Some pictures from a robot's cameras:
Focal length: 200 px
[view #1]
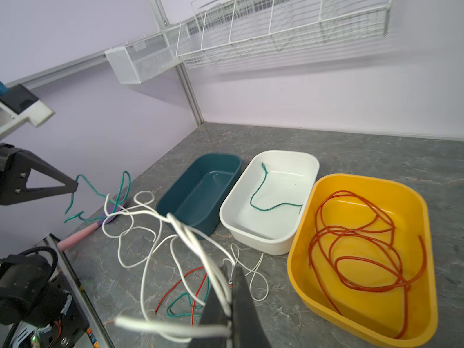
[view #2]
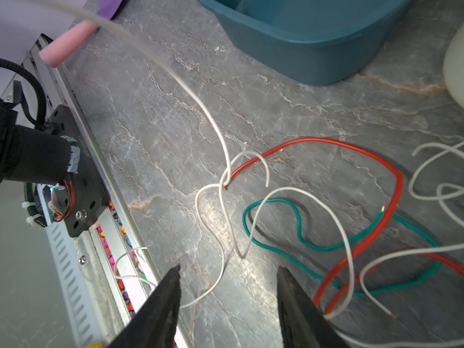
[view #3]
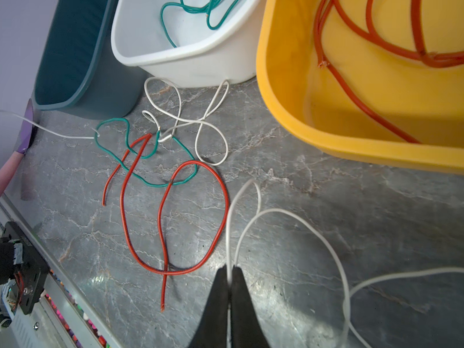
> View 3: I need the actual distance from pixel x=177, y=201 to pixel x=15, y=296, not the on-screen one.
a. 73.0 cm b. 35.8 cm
b
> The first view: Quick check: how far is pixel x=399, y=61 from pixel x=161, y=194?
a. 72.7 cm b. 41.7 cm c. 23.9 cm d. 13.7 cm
a
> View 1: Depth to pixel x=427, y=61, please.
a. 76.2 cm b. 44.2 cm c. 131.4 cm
b
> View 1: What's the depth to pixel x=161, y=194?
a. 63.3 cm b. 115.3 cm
a
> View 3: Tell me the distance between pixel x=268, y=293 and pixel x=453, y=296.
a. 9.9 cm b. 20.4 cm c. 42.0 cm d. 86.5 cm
a
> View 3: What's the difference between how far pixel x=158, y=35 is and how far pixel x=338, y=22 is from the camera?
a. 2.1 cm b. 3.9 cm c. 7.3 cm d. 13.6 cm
c
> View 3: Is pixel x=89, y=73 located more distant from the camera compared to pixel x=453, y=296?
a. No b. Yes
b
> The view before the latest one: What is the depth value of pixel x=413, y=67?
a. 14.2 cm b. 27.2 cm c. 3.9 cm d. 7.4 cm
a
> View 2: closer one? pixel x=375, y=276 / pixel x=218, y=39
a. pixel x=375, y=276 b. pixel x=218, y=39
a
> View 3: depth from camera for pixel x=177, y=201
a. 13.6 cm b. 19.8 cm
b
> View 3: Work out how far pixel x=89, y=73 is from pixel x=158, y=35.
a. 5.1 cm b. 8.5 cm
b
